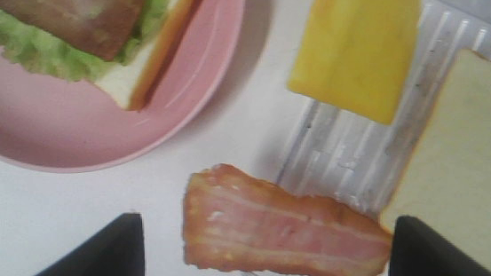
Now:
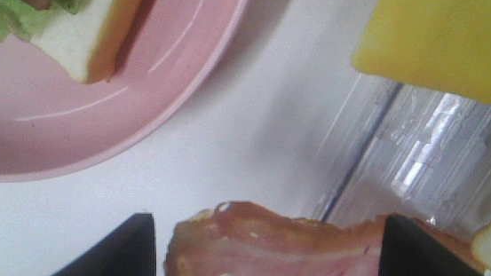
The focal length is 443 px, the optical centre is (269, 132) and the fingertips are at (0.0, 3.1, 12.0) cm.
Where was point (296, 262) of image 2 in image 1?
[261, 210]
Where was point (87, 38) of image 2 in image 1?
[131, 81]
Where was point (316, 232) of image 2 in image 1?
[272, 191]
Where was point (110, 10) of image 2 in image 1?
[147, 63]
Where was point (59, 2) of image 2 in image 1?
[116, 58]
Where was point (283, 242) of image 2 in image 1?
[252, 194]
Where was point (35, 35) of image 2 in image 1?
[97, 79]
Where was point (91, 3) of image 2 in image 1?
[135, 60]
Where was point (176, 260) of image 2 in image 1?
[189, 198]
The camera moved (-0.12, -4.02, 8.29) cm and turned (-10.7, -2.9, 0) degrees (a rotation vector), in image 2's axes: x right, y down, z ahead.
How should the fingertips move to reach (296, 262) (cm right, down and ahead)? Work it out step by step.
In image 1: (261, 210)
Lens distortion: small
With the camera's turn undone = (261, 210) rotated by (10.7, 2.9, 0) degrees = (283, 126)
Disparity in y = 126 - 262 = -136 px
Pixels from centre = 126 - 132 = -6 px
Depth = (focal length * move down - pixels from centre * move ahead) / disparity = (443 * (-4.02) - (-6) * 8.29) / (-136) = (-1780.86 - (-49.74)) / (-136) = -1731.12 / (-136) = 12.7 cm
Right of the camera = (x - centre x) * depth / focal length = (296 - 269) * 12.7 / 443 = 0.8 cm
Down from the camera = (y - centre y) * depth / focal length = (262 - 132) * 12.7 / 443 = 3.7 cm
From the fingertips = (right, down, depth) - fingertips = (0.8, 3.7, 12.7) - (0.0, 3.1, 12.0) = (0.8, 0.6, 0.7) cm
If I closed now, would that point be between the fingertips? yes
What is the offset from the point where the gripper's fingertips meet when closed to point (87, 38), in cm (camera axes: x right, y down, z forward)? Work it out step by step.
In image 1: (131, 81)
Lens distortion: small
With the camera's turn undone = (131, 81) rotated by (10.7, 2.9, 0) degrees = (150, -4)
Disparity in x = 150 - 87 = 63 px
Pixels from centre = 150 - 269 = -119 px
Depth = (focal length * move right - pixels from centre * move ahead) / disparity = (443 * (-0.12) - (-119) * 8.29) / 63 = (-53.16 - (-986.51)) / 63 = 933.35 / 63 = 14.8 cm
Right of the camera = (x - centre x) * depth / focal length = (87 - 269) * 14.8 / 443 = -6.1 cm
Down from the camera = (y - centre y) * depth / focal length = (38 - 132) * 14.8 / 443 = -3.1 cm
From the fingertips = (right, down, depth) - fingertips = (-6.1, -3.1, 14.8) - (0.0, 3.1, 12.0) = (-6.1, -6.2, 2.8) cm
If I closed now, would that point be between the fingertips? no
